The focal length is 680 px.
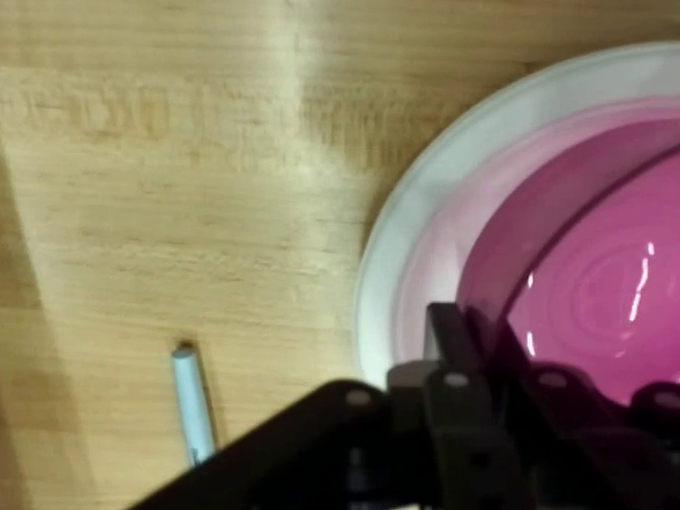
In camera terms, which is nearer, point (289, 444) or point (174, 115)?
point (289, 444)

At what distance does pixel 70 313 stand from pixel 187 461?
0.233 ft

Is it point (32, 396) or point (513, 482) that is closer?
point (513, 482)

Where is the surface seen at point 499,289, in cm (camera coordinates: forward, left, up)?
(15.3, -3.6, -0.8)

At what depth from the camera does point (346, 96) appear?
0.19 meters

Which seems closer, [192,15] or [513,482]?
[513,482]

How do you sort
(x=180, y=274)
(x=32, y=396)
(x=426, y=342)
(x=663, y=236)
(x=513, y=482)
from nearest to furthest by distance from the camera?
(x=513, y=482)
(x=426, y=342)
(x=663, y=236)
(x=180, y=274)
(x=32, y=396)

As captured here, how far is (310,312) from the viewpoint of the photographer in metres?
0.22

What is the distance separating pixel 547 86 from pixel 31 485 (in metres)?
0.24

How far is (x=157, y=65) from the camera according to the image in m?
0.19

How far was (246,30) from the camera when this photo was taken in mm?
183

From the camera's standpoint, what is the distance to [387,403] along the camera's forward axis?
11.8 centimetres

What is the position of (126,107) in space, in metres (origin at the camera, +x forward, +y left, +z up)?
(0.195, 0.061, 0.042)

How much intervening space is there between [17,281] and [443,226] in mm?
139

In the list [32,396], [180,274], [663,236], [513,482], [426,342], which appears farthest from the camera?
[32,396]

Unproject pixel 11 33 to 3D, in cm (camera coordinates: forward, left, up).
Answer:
(18.8, 8.9, 6.0)

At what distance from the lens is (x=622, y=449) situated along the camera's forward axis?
98 millimetres

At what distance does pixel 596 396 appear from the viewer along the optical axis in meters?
0.12

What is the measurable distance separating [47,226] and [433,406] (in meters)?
0.15

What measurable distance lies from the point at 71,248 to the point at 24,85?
51 millimetres

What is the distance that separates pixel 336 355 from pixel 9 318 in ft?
0.36

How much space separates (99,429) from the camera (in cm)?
24.9

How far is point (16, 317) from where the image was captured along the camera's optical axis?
0.753 feet
